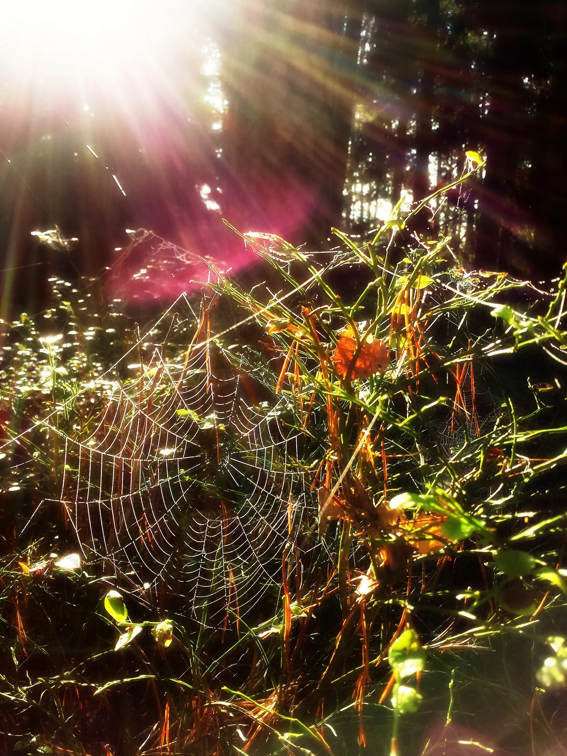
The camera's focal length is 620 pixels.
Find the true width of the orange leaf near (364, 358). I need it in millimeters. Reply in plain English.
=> The orange leaf near (364, 358) has a width of 33 mm.
